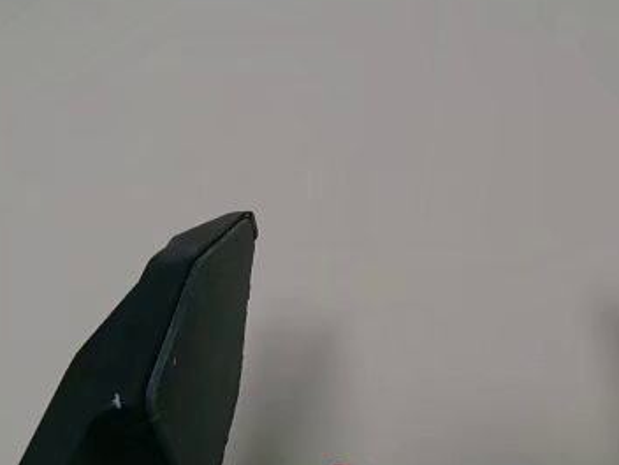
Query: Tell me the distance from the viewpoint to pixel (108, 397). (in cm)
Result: 8.1
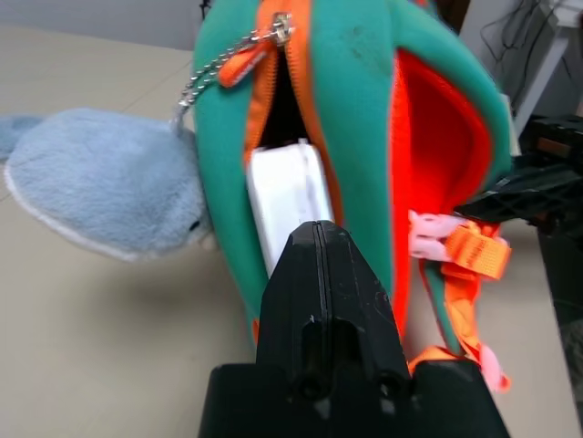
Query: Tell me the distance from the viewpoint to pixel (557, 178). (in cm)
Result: 19.9
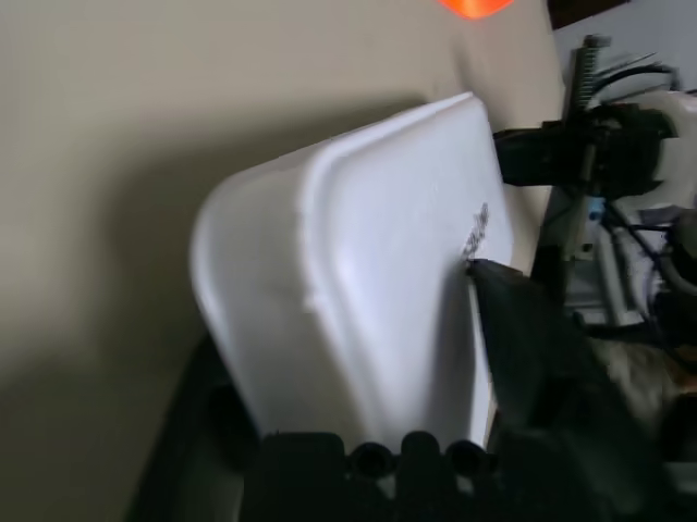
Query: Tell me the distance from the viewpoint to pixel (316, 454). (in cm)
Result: 6.3
